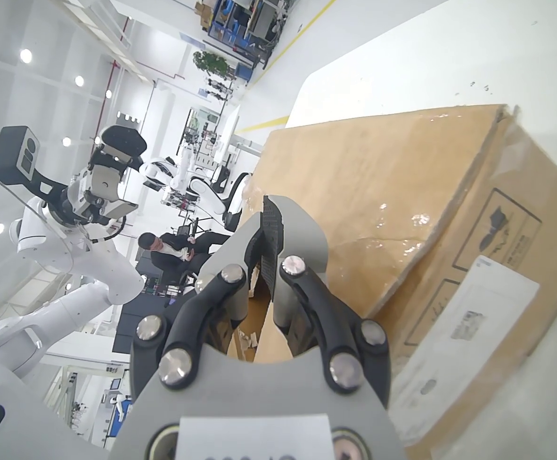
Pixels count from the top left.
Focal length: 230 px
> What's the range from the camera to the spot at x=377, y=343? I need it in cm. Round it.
Approx. 7 cm
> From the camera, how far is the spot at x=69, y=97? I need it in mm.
Approx. 4844 mm
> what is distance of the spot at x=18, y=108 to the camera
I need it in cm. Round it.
Approx. 377 cm
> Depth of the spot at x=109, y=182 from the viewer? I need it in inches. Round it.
Approx. 12 in
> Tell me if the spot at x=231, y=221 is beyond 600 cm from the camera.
No
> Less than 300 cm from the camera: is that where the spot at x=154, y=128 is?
No
